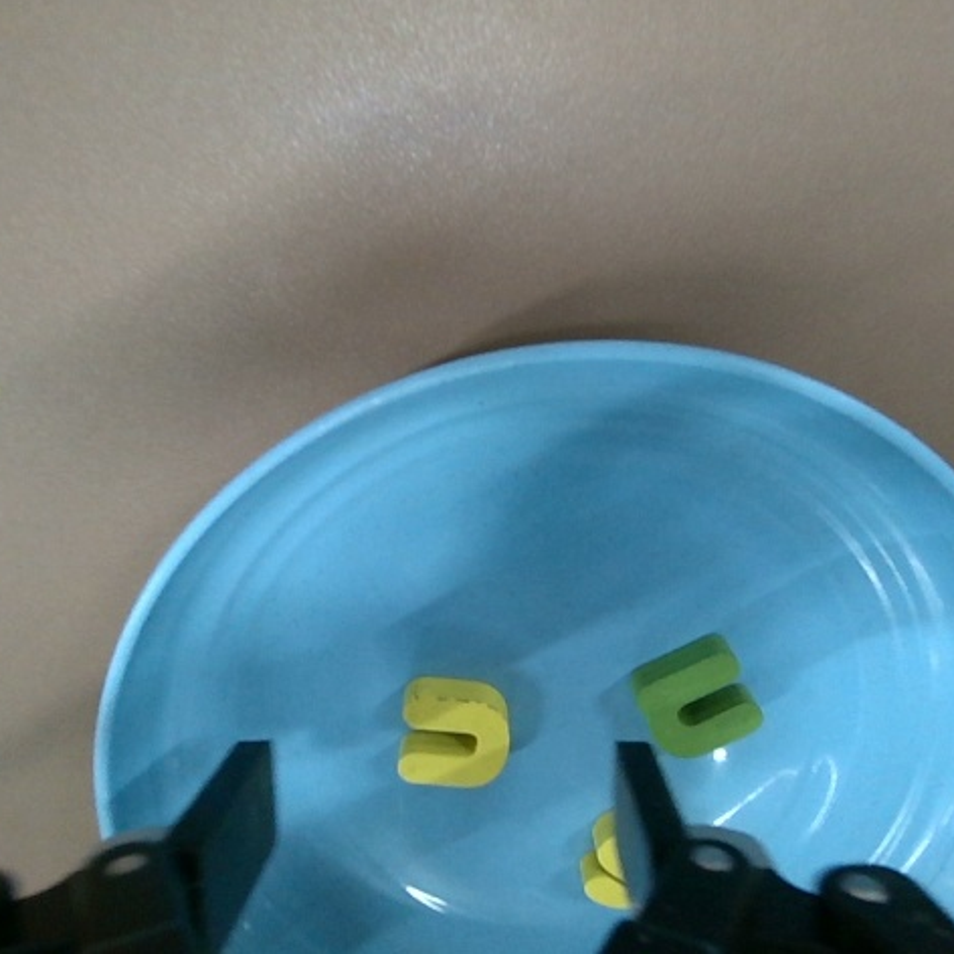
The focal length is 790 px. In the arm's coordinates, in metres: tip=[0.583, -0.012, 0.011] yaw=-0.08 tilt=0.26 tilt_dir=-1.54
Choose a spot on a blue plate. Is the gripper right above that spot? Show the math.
Blue plate: pixel (524, 520)
Going straight down, the gripper lands at: (444, 755)
Offset right in the picture ≈ 0.018 m
Offset up in the picture ≈ 0.051 m
Picture right, in the arm's axes = (cos(yaw), sin(yaw)) = (cos(-0.08), sin(-0.08)) = (0.997, -0.080)
Picture up, in the arm's axes = (-sin(yaw), cos(yaw)) = (0.080, 0.997)
Move = offset right × picture right + offset up × picture up = 0.018 × (0.997, -0.080) + 0.051 × (0.080, 0.997) = (0.022, 0.049) m
Goal = tip + move = (0.583, -0.012) + (0.022, 0.049) = (0.605, 0.037) m
Length of the move = √(0.022² + 0.049²) = 0.054 m
Lined up (within 0.02 m)? 0.054 ≥ 0.02, so no
